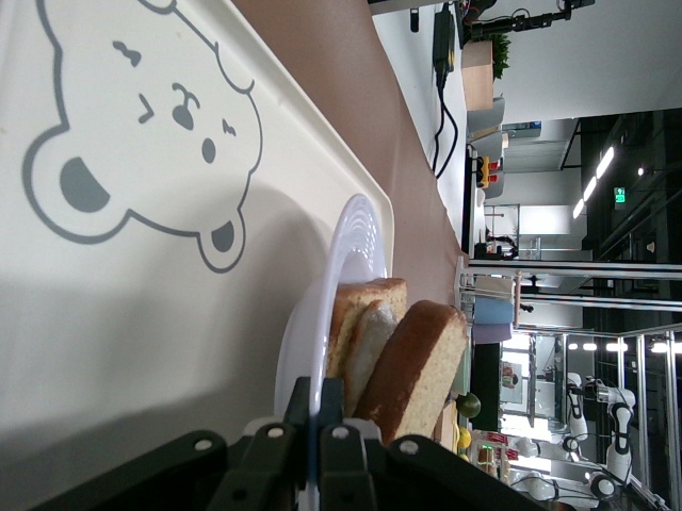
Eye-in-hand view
Operator: What's the z-distance of the point at (x=243, y=445) from the camera, in cm? No need to be exact. Number only.
Robot: 12
Operator: Judging by depth only, is the point at (x=99, y=218) nearer to the viewer than the point at (x=309, y=335)?
Robot: yes
Operator: What's the range from the camera to the point at (x=390, y=248), in cm? No need to be exact. Number only.
Robot: 44
Operator: How far off is the point at (x=274, y=213) from whoever took this picture, in cm? No need to be exact. Number only.
Robot: 23
